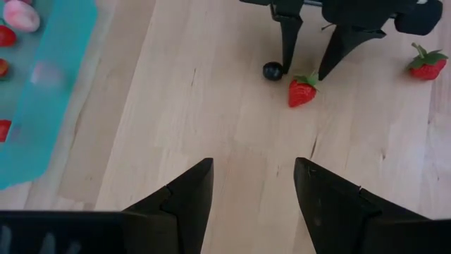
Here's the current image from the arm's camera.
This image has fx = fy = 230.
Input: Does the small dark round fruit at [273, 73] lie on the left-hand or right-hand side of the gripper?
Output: Right.
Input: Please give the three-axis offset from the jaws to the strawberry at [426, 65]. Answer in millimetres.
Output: Right by 231 mm, up by 35 mm, forward by 189 mm.
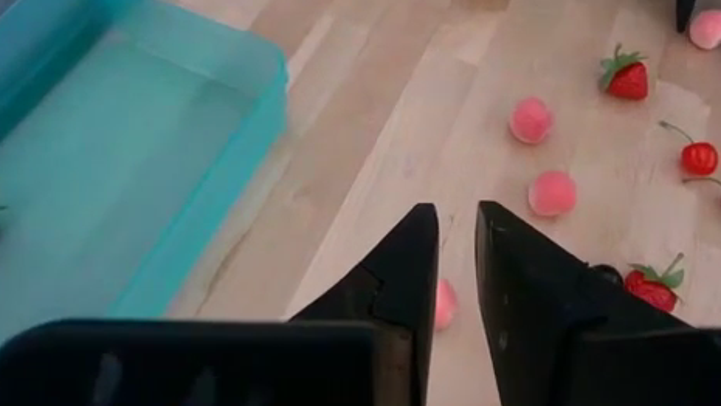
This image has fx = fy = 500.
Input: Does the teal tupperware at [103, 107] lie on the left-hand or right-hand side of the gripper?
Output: Left.
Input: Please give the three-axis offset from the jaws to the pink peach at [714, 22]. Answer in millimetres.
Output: Right by 250 mm, up by 7 mm, forward by 336 mm.
